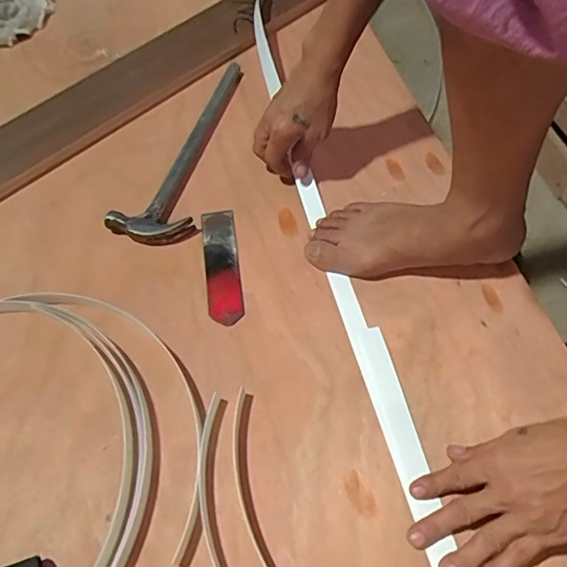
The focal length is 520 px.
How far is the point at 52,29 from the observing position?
2.628 ft

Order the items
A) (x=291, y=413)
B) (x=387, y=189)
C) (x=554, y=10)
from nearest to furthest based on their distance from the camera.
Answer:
(x=554, y=10), (x=291, y=413), (x=387, y=189)

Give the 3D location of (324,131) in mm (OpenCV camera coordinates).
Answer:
(45, -168, 573)

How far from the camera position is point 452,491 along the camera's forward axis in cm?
44.7

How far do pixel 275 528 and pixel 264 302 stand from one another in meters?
0.225

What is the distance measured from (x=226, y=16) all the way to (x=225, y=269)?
0.385 meters

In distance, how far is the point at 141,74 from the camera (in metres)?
0.709

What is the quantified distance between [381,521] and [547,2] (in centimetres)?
40.2

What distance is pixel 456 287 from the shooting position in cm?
55.3

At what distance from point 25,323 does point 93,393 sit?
0.391 feet

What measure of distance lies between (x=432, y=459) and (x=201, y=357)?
24.3 centimetres

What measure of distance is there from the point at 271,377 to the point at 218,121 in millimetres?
362

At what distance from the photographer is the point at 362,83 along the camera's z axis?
2.289 feet

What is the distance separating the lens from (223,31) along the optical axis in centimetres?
73.2

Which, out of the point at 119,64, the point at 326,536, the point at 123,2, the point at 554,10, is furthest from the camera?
the point at 123,2

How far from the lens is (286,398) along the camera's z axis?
1.684 ft

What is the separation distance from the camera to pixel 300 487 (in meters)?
0.472

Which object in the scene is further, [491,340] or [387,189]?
[387,189]

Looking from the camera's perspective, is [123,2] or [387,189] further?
[123,2]

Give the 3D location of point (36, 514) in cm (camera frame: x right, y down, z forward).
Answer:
(-22.2, 20.8, 46.8)

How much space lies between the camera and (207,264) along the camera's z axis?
592 mm

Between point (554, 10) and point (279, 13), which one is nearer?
point (554, 10)

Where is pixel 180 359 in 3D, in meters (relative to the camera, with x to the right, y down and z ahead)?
(-0.105, 0.077, 0.530)
